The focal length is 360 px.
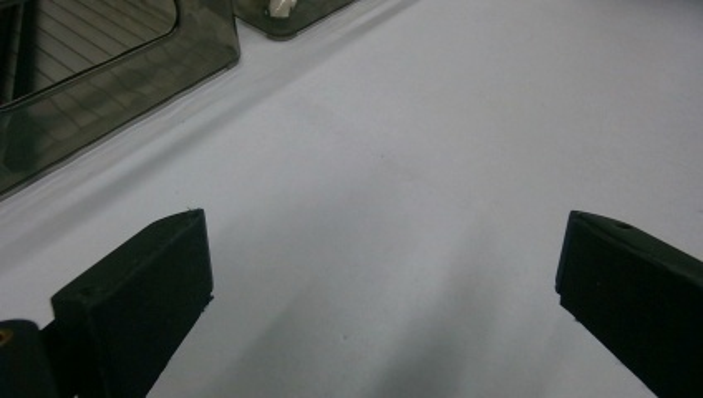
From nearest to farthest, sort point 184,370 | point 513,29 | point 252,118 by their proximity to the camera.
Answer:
point 184,370, point 252,118, point 513,29

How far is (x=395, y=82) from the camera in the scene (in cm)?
20.6

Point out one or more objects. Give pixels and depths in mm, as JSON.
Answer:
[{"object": "white table", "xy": [431, 166], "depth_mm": 170}]

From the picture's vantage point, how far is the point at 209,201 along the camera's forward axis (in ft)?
0.485

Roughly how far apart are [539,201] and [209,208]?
145 millimetres

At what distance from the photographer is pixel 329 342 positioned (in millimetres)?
120

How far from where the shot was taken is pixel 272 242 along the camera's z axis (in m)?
0.140

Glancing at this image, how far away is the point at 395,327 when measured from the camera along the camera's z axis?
0.125 m

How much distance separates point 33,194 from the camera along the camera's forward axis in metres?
0.142

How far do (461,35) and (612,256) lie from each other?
0.692 ft

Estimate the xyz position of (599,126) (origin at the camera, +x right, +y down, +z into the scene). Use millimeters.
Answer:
(138, -40, 199)

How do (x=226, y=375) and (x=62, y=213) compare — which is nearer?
(x=226, y=375)

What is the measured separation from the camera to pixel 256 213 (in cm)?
14.7

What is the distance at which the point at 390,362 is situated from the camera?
11.8cm

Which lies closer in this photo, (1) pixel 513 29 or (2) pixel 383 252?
(2) pixel 383 252

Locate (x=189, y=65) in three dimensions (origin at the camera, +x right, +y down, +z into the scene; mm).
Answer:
(-80, -66, 177)

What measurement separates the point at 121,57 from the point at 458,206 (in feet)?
0.510
